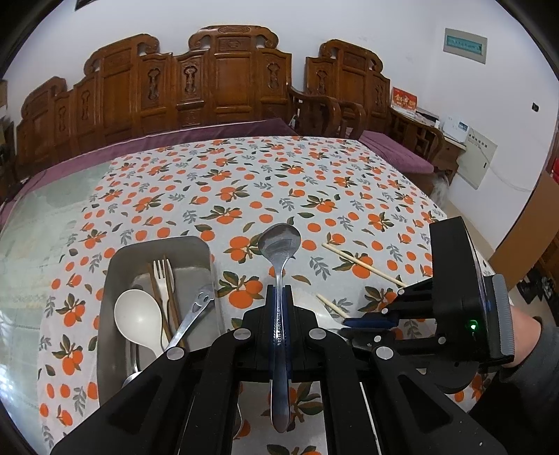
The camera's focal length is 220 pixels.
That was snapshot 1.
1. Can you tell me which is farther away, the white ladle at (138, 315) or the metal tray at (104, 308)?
the white ladle
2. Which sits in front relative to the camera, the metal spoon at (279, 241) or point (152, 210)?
the metal spoon at (279, 241)
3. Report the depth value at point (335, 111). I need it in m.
0.699 m
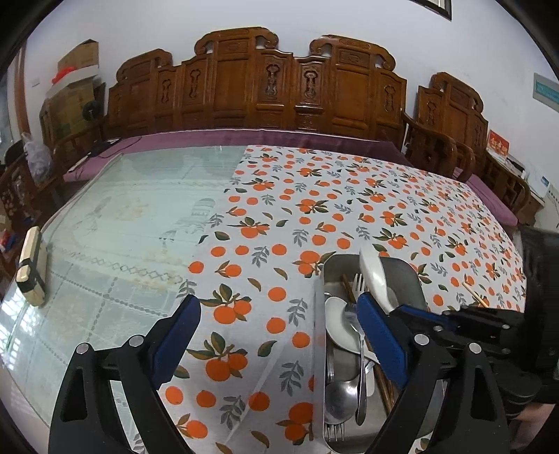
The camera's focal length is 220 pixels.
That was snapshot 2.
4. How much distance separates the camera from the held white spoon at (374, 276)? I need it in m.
0.174 m
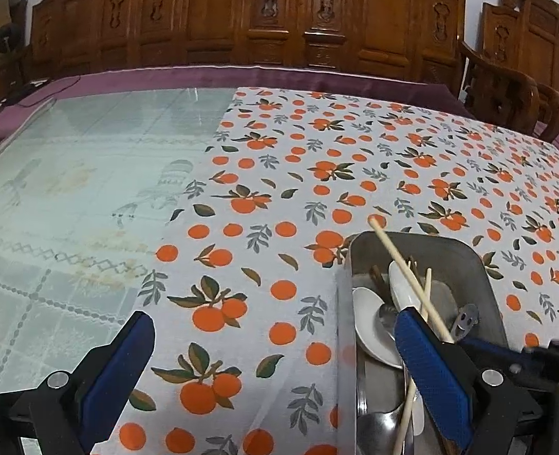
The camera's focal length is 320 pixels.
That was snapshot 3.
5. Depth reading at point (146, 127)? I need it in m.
0.494 m
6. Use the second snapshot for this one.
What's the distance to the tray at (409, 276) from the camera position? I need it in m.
0.231 m
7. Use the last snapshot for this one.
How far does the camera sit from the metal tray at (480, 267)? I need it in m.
0.231 m
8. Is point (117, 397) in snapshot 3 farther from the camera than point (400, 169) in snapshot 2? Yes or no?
no
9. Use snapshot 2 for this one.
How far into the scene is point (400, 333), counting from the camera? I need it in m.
0.075 m
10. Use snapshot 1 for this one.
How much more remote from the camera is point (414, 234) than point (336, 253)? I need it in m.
0.054 m
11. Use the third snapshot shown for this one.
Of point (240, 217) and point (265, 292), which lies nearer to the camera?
point (265, 292)
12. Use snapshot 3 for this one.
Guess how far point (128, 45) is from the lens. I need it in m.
1.125 m
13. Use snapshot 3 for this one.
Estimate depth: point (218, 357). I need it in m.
0.222 m
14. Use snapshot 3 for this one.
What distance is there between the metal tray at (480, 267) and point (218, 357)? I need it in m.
0.226 m
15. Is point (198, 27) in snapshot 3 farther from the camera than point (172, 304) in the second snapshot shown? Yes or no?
yes
